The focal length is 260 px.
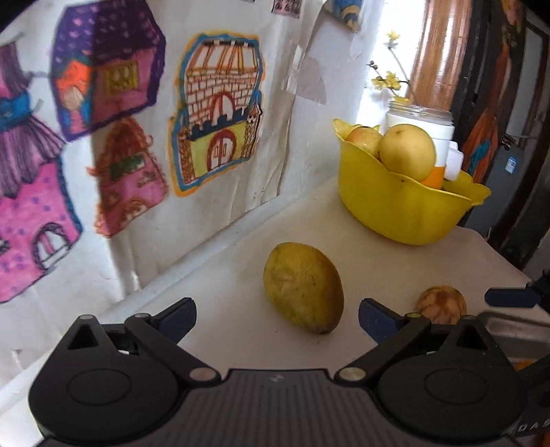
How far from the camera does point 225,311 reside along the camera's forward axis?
0.182m

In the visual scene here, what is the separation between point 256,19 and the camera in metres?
0.121

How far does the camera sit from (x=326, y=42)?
0.201 m

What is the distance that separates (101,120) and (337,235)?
0.245 meters

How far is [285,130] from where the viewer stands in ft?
0.733

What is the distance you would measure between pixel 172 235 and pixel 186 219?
0.015 m

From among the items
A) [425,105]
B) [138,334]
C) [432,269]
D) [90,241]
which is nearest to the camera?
[138,334]

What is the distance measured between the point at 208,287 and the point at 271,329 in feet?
0.196

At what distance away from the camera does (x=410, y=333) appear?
7.8 centimetres

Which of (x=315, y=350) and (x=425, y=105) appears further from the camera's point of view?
(x=425, y=105)

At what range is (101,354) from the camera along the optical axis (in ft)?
0.192

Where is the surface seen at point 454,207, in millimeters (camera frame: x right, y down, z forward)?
(177, -30, 208)

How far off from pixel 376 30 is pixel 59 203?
1.334 ft

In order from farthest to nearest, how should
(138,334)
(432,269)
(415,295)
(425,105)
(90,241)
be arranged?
(425,105) → (432,269) → (415,295) → (90,241) → (138,334)

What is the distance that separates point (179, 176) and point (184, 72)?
0.062 m

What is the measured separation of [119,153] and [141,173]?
0.018m

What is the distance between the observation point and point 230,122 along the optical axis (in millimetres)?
157

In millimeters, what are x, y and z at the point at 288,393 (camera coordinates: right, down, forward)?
(3, 36, 51)

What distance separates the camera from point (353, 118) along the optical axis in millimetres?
328

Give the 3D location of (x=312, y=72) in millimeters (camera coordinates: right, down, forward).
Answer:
(35, -163, 212)

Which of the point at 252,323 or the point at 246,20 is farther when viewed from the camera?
the point at 252,323

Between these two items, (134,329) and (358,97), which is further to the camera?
(358,97)

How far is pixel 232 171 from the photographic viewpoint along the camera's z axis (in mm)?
183
